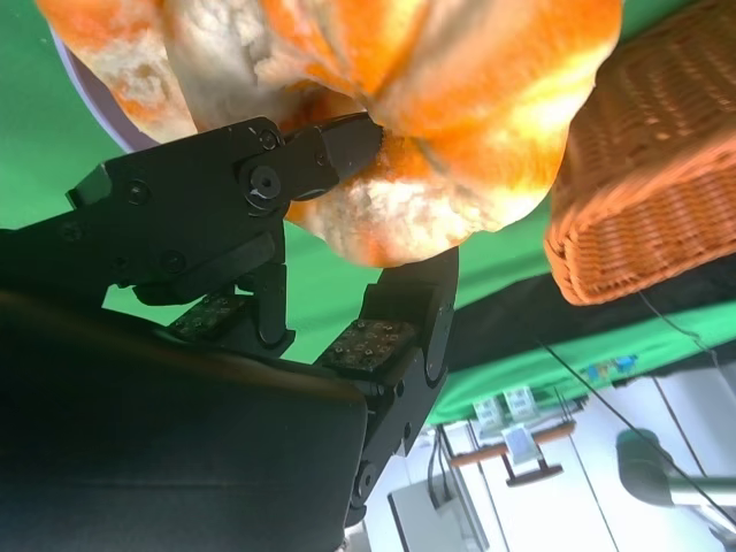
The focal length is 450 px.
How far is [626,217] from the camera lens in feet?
1.035

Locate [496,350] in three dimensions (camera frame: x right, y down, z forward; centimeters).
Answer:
(20.7, 12.7, 75.6)

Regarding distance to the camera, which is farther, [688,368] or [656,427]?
[656,427]

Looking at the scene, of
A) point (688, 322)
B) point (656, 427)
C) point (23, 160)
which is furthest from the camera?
point (656, 427)

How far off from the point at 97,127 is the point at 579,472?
187.0cm

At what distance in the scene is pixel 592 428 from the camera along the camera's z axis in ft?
5.459

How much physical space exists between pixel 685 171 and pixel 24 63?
9.62 inches

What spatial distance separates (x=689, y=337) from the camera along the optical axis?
2.441 feet

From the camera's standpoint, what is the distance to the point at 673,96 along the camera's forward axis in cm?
19.3

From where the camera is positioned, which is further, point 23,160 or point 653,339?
point 653,339

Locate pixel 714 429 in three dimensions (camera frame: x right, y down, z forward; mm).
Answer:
(1127, 511, 1461)

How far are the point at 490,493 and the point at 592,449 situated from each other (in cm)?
41.5

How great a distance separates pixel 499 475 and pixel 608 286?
1575mm

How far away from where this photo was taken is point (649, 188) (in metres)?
0.175

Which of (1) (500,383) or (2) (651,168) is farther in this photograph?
(1) (500,383)

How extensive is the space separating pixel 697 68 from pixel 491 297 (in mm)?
603

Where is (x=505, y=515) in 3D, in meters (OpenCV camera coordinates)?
(0.484, 0.885, 1.628)

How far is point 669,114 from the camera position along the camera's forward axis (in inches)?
7.38

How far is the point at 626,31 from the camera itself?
0.212 meters

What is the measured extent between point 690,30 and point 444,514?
3.966 feet

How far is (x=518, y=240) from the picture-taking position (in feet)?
1.312

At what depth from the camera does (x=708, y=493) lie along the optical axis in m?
1.067

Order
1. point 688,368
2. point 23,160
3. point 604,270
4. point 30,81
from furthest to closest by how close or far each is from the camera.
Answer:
point 688,368, point 604,270, point 23,160, point 30,81
